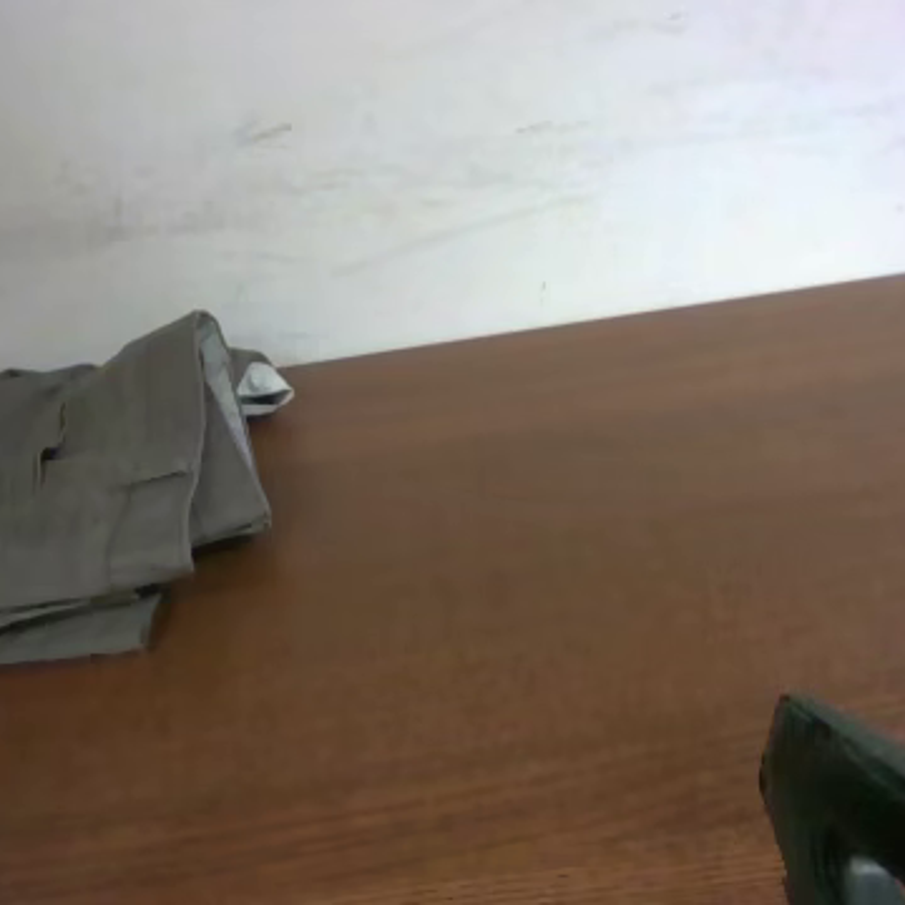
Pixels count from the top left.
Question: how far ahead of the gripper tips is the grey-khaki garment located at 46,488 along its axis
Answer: 310 mm

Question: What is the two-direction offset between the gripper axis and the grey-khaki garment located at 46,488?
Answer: 175 mm left, 135 mm down

